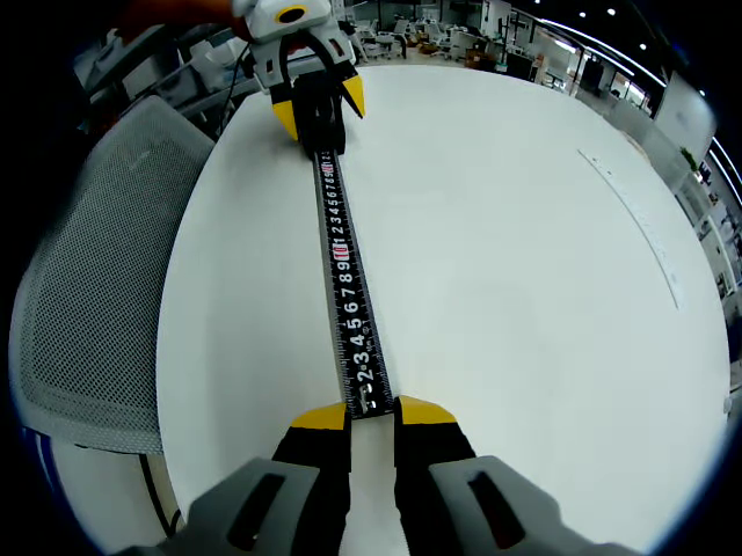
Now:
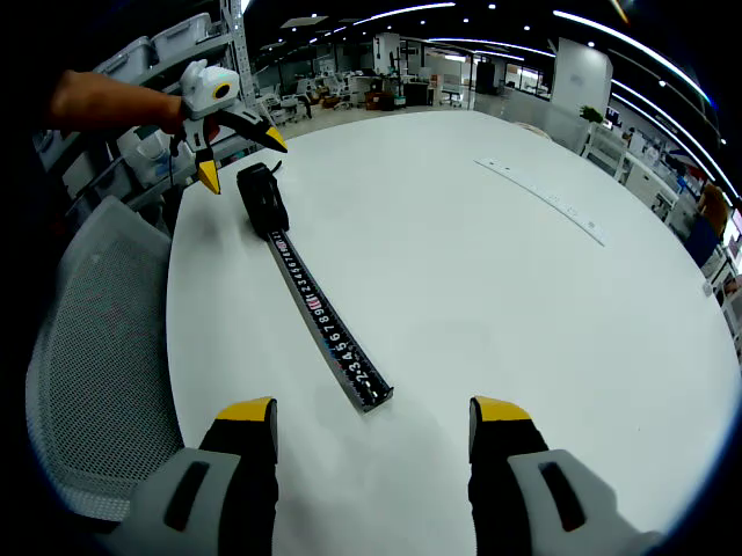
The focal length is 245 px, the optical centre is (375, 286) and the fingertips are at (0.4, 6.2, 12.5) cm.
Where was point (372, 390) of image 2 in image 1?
[372, 398]
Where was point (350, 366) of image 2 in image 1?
[356, 356]
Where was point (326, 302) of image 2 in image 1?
[356, 256]
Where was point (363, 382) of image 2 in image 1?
[364, 384]
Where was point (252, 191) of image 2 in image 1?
[307, 102]
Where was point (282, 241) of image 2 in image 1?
[330, 164]
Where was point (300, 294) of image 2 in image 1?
[328, 236]
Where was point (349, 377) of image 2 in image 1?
[349, 370]
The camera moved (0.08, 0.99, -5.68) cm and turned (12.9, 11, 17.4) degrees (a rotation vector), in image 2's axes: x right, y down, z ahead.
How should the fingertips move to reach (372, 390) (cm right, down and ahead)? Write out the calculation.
Same point in image 1: (372, 398)
Lens distortion: small
With the camera's turn undone = (372, 398) rotated by (-12.9, -11, -17.4) degrees = (369, 477)
Parallax in y = 477 - 390 = 87 px
Pixels from centre = 477 - 286 = 191 px
Depth = (focal length × move down - pixels from centre × move ahead) / parallax = (245 × 0.99 - 191 × (-5.68)) / 87 = (242.55 - (-1084.88)) / 87 = 1327.43 / 87 = 15.3 cm
Right of the camera ≈ -0.2 cm
Down from the camera ≈ 6.9 cm
Offset = (right, down, depth) - fingertips = (-0.2, 6.9, 15.3) - (0.4, 6.2, 12.5) = (-0.6, 0.7, 2.8) cm
Between the fingers? no
